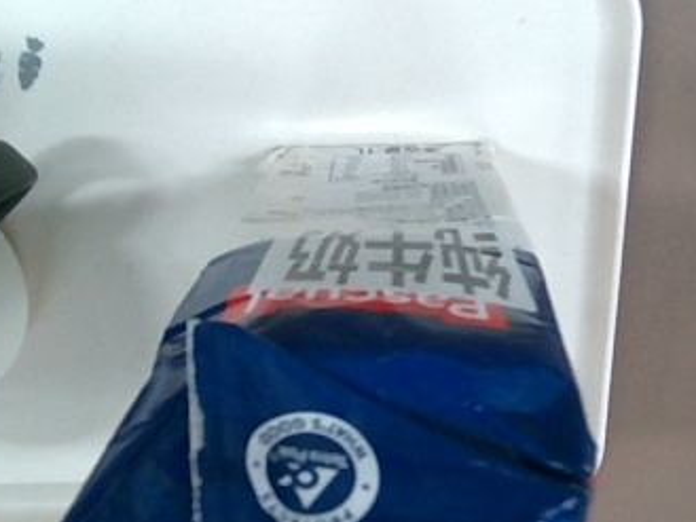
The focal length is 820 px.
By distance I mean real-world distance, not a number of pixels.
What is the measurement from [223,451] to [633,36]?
20.8cm

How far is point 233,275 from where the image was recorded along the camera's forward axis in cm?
14.6

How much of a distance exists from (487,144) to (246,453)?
187 millimetres

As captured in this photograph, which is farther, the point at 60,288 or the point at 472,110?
the point at 60,288

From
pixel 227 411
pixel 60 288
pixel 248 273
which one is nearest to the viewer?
pixel 227 411

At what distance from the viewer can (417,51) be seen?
26.3 cm

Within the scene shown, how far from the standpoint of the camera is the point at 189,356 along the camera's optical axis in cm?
12.0

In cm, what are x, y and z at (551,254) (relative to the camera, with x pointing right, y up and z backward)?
(7.1, 0.2, -28.2)

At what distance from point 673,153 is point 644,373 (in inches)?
3.36

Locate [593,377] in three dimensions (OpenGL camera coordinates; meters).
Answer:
(0.091, -0.043, -0.296)

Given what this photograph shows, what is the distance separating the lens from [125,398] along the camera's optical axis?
12.17 inches

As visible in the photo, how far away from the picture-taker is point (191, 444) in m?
0.108

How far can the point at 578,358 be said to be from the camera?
0.295m

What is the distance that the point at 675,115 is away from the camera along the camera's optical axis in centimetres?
26.9

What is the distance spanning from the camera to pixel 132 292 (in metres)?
0.296

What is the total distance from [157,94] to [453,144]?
9.7cm

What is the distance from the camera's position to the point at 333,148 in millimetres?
270

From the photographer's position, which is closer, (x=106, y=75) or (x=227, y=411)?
(x=227, y=411)

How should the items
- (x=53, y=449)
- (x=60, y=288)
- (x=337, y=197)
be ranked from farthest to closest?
1. (x=53, y=449)
2. (x=60, y=288)
3. (x=337, y=197)

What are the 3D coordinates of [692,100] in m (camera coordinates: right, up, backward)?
(0.117, 0.055, -0.267)

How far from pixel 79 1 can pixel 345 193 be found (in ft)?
0.399

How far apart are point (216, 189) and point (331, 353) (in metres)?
0.176
